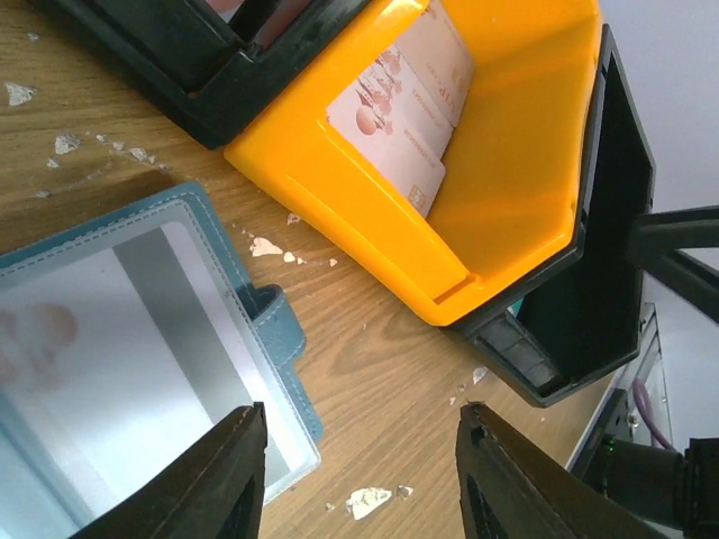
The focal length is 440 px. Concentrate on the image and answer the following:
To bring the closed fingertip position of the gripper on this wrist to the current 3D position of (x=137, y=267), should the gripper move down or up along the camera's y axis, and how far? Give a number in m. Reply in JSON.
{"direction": "up", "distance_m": 0.036}

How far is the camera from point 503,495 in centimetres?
7.1

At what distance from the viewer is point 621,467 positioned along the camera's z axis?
1.247 ft

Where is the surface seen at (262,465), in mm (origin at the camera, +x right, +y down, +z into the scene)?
(-22, 43, 99)

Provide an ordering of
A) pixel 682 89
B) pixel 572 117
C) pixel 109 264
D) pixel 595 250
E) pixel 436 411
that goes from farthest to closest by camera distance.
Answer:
1. pixel 682 89
2. pixel 595 250
3. pixel 436 411
4. pixel 572 117
5. pixel 109 264

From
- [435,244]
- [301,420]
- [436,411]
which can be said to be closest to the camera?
[301,420]

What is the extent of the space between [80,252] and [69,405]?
3.9 centimetres

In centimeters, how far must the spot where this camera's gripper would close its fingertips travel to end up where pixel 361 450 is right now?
11.4

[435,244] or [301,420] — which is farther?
[435,244]

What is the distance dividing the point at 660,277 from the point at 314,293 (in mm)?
156

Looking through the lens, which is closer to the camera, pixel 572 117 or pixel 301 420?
pixel 301 420

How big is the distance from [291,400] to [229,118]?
93 millimetres

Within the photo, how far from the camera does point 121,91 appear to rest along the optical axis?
133 mm

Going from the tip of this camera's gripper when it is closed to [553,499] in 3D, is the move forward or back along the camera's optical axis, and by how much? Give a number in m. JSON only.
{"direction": "back", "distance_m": 0.039}

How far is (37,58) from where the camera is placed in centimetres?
11.8

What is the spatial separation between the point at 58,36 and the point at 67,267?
0.07m

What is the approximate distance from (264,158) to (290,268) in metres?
0.06

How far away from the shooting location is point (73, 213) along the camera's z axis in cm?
12.2

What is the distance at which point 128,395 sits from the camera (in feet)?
0.38

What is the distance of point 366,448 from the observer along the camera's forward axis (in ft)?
0.66

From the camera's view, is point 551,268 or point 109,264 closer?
point 109,264

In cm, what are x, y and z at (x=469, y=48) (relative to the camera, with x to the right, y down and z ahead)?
(6.5, -13.1, 25.5)

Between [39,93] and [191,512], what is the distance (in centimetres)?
11.8

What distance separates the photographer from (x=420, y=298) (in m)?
0.18

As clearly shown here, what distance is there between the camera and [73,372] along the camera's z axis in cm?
11.0

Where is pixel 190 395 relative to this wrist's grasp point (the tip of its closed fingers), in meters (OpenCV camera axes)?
(-0.048, 0.000, 0.030)

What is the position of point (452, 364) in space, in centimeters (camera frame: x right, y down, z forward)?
(5.4, 5.2, 25.4)
